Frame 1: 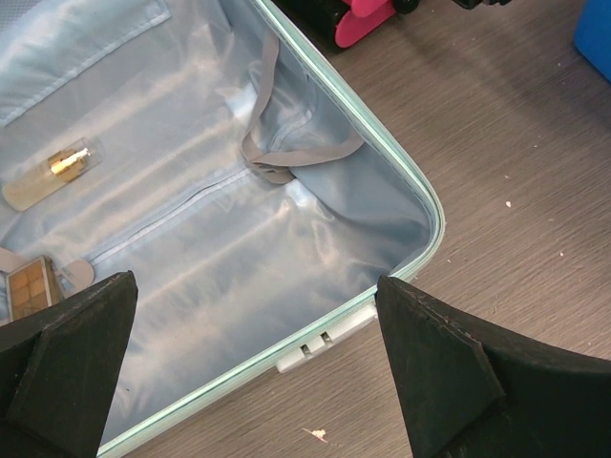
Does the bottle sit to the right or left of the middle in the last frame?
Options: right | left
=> left
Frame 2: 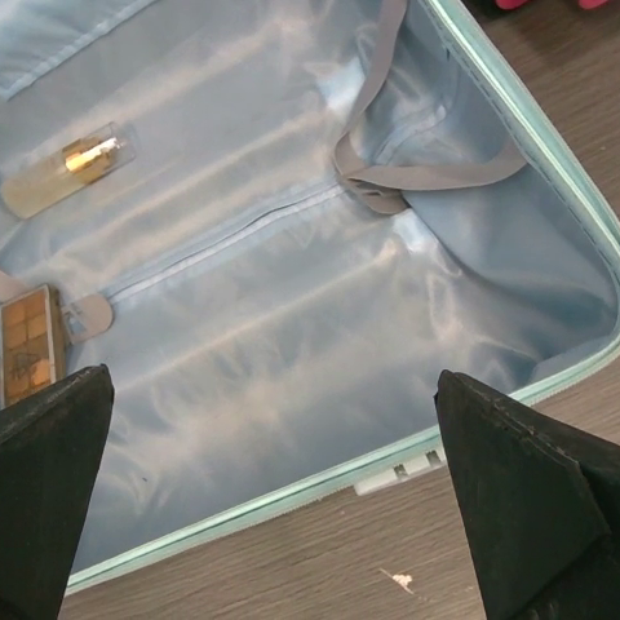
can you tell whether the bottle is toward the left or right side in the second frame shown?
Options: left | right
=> left
